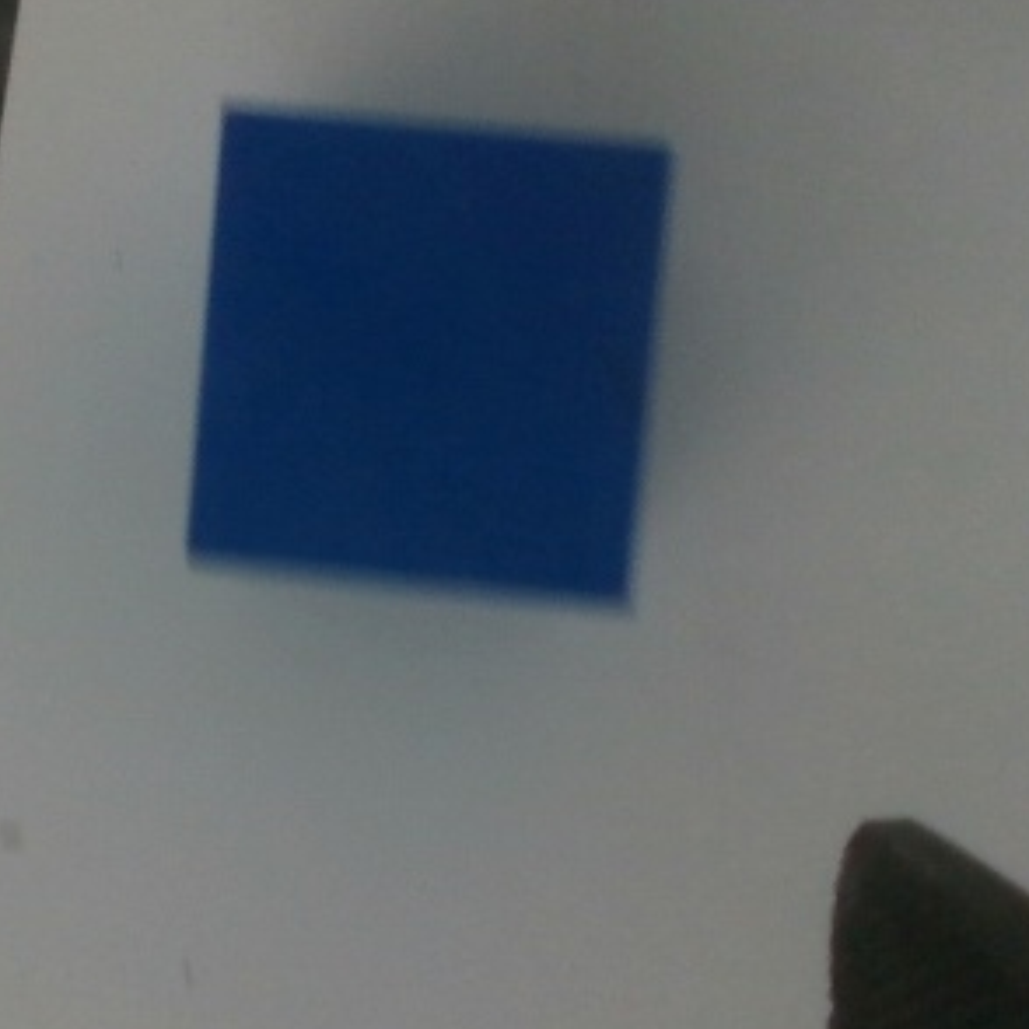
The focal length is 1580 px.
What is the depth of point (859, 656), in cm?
22.4
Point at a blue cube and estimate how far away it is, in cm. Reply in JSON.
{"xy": [428, 348], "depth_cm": 18.3}
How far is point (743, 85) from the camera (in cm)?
22.2
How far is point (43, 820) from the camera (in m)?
0.232
